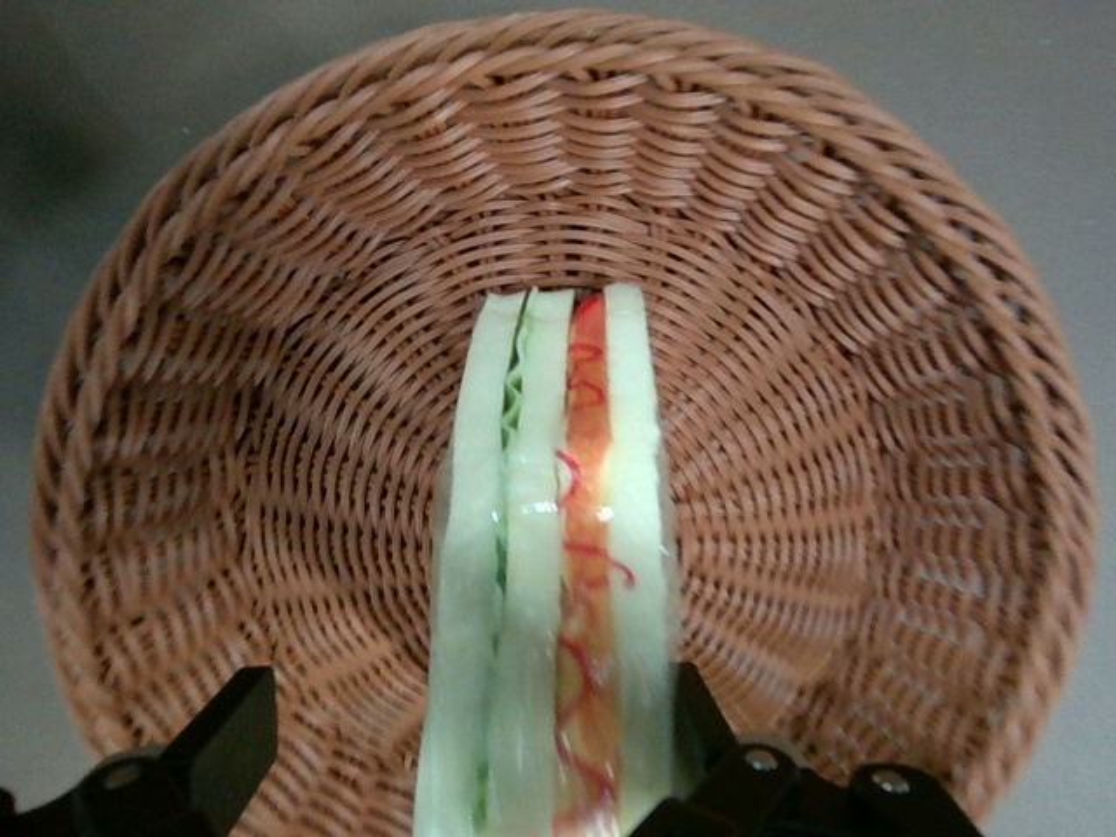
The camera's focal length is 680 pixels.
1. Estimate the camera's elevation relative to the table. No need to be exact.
around 233mm
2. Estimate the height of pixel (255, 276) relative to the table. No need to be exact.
around 34mm
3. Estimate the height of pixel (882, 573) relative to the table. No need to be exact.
around 17mm
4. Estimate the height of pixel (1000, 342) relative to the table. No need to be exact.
around 55mm
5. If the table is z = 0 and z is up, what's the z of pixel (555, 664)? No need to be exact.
around 108mm
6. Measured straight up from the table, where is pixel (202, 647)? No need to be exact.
around 27mm
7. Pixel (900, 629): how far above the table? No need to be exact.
around 25mm
